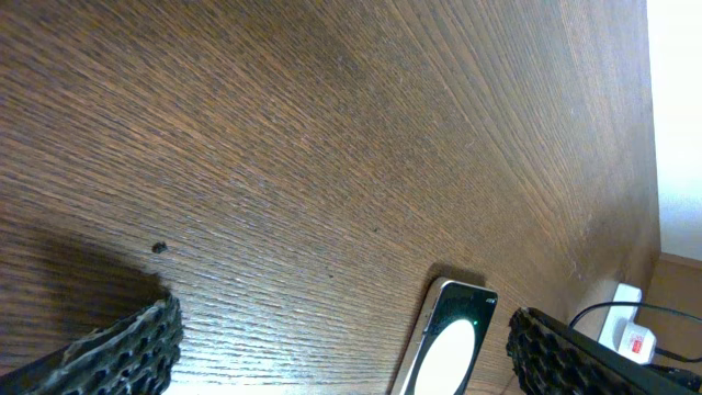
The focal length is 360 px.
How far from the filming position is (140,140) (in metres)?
0.087

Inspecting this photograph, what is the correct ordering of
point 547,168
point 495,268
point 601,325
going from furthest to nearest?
point 601,325, point 547,168, point 495,268

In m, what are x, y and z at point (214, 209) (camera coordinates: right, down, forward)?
(-0.039, 0.003, 0.102)

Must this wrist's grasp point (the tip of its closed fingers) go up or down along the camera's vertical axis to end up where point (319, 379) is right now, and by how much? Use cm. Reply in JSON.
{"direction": "down", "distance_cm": 4.0}

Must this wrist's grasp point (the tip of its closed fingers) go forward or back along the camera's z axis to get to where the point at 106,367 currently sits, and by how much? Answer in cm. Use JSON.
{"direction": "back", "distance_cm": 2.8}

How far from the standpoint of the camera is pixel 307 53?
11.2 centimetres

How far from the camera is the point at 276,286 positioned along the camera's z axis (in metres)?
0.122

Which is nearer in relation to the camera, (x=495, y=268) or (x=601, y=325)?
(x=495, y=268)

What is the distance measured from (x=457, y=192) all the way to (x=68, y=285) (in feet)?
0.529

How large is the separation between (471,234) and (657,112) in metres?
0.439

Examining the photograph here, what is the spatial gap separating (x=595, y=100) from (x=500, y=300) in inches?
7.62

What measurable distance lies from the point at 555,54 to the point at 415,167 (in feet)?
0.498

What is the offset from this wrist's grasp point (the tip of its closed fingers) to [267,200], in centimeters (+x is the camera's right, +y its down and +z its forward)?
(-2.6, -3.3, 1.8)

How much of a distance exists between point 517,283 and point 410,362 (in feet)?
0.424

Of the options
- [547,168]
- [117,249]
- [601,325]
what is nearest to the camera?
[117,249]

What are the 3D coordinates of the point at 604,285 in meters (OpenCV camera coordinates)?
(0.348, 0.120, 0.484)

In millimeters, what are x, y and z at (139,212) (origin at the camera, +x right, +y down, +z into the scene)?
(-54, 4, 90)

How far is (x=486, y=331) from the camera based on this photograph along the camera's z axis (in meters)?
0.224

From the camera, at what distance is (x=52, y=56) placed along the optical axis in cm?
7.3

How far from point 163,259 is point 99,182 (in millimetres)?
25

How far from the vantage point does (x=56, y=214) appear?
7.9cm

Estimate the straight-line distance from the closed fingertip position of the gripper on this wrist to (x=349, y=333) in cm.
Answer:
6.1

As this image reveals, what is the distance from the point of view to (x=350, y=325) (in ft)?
0.495

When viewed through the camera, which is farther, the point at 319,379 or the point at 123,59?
the point at 319,379

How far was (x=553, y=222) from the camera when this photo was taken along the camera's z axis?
11.48 inches

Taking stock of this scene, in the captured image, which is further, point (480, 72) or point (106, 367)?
point (480, 72)

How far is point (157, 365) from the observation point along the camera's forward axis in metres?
0.085
